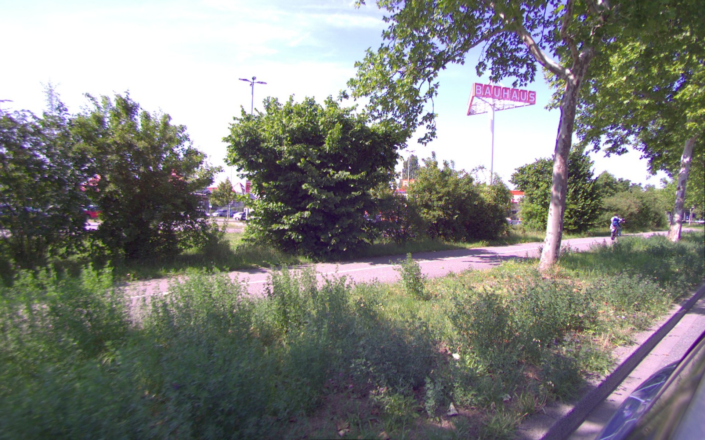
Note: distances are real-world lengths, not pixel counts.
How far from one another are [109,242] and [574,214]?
28.4 meters

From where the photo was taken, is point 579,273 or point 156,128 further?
point 156,128

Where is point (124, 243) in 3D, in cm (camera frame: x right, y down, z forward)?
(-545, 65, 890)

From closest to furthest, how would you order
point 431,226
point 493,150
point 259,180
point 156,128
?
point 156,128 → point 259,180 → point 431,226 → point 493,150

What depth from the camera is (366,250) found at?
40.5 feet

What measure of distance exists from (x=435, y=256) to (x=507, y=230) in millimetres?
8950

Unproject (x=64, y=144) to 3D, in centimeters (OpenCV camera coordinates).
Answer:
(-650, -158, 836)

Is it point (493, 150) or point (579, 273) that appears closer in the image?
point (579, 273)

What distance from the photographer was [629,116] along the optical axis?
18369 mm

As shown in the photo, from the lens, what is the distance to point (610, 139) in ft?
69.6

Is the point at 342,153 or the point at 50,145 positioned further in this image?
the point at 342,153

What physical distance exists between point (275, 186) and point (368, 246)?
4091 mm

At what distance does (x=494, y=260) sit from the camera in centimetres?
1133

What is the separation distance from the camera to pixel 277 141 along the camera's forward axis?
9.79 m

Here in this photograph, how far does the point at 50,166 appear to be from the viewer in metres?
8.59

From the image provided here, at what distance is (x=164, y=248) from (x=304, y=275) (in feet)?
12.9

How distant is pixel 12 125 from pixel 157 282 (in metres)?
4.03

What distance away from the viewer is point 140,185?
8955mm

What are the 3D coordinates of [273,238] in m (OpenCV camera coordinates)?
(-2.18, 0.63, 10.61)

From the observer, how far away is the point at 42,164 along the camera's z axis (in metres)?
7.54

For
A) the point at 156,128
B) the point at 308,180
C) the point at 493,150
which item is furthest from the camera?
the point at 493,150

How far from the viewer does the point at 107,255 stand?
8923mm

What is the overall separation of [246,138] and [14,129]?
490cm
